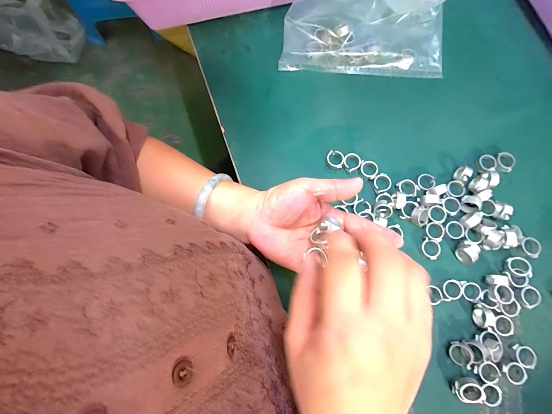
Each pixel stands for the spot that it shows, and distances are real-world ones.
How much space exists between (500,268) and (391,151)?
18.0cm

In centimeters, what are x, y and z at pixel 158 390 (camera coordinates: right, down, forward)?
(-6.1, 9.5, 13.9)

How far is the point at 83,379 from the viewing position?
12.5 cm

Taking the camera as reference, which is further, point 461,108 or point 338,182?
point 461,108

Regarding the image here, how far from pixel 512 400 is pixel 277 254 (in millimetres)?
289

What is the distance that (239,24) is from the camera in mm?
387

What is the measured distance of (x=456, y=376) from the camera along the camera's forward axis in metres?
0.279

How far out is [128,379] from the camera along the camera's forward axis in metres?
0.135

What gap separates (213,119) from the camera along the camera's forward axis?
3.975 feet

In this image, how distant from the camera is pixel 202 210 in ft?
0.853

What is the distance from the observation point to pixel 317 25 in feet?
1.161

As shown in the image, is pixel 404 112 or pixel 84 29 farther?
pixel 84 29

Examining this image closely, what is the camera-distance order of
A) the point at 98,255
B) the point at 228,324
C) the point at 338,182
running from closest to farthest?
the point at 98,255, the point at 228,324, the point at 338,182

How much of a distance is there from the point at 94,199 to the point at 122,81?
1.339m

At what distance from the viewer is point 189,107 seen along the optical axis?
1.206 metres

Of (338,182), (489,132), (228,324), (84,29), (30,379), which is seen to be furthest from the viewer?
(84,29)

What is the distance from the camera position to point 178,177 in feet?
0.888

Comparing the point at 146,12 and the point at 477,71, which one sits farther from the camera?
the point at 477,71

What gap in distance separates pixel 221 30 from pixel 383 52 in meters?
0.224

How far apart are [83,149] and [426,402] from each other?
39.9cm

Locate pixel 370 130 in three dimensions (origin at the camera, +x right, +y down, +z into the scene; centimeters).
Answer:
(12.1, -9.8, 34.5)

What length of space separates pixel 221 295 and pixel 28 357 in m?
0.098

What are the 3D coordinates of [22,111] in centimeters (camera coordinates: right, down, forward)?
(-16.5, -6.2, 17.6)
